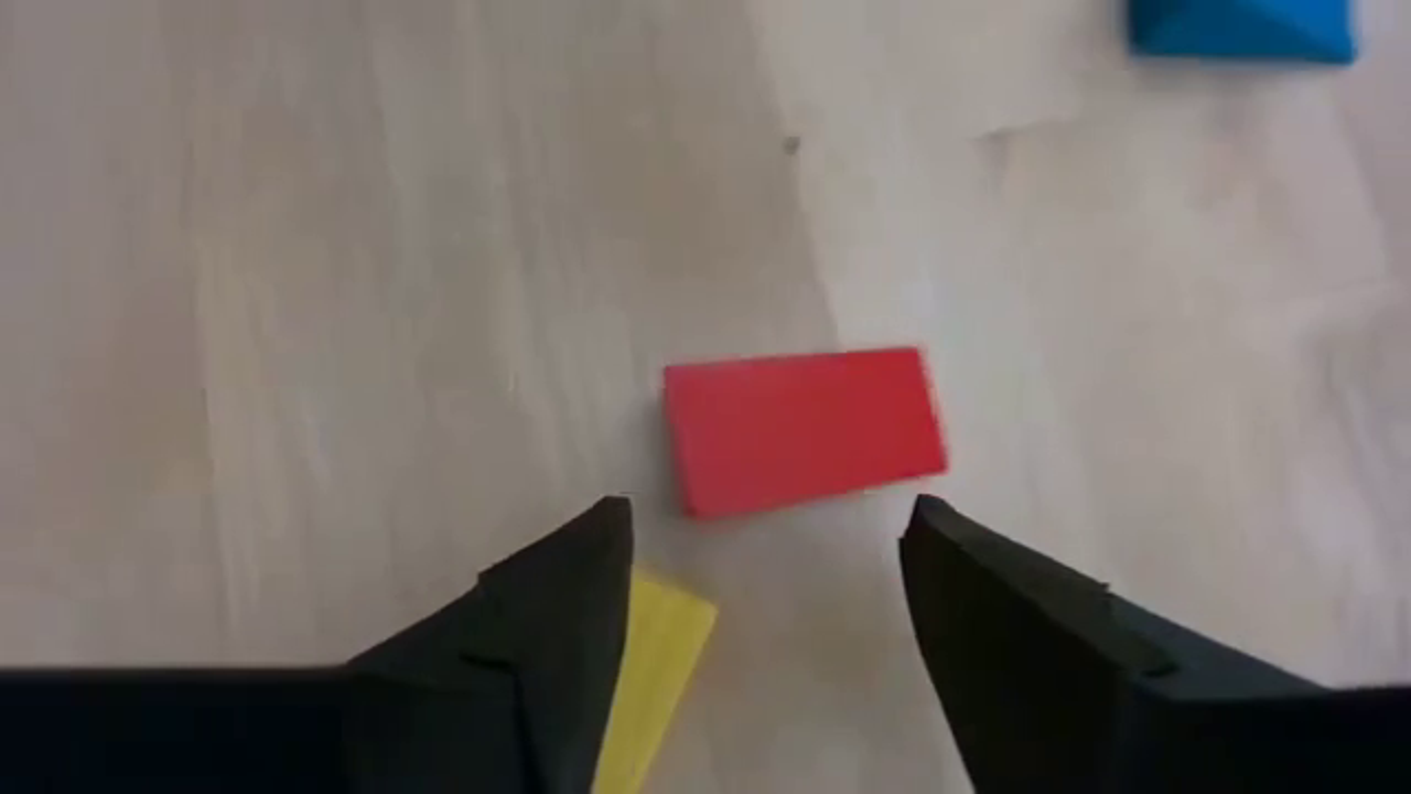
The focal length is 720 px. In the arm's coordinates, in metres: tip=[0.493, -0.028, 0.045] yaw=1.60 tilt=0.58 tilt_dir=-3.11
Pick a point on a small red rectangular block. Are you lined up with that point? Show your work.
Small red rectangular block: pixel (805, 431)
Where the gripper would land: (762, 533)
Offset right in the image ≈ 0.008 m
Offset up in the image ≈ 0.020 m
Image right, in the arm's axes = (cos(yaw), sin(yaw)) = (cos(1.60), sin(1.60)) = (-0.029, 1.000)
Image up, in the arm's axes = (-sin(yaw), cos(yaw)) = (-1.000, -0.029)
Move = offset right × image right + offset up × image up = 0.008 × (-0.029, 1.000) + 0.020 × (-1.000, -0.029) = (-0.020, 0.007) m
Target = tip + move = (0.493, -0.028) + (-0.020, 0.007) = (0.473, -0.021) m
Length of the move = √((-0.020)² + 0.007²) = 0.021 m
Lined up (within 0.02 m)? 0.021 ≥ 0.02, so no
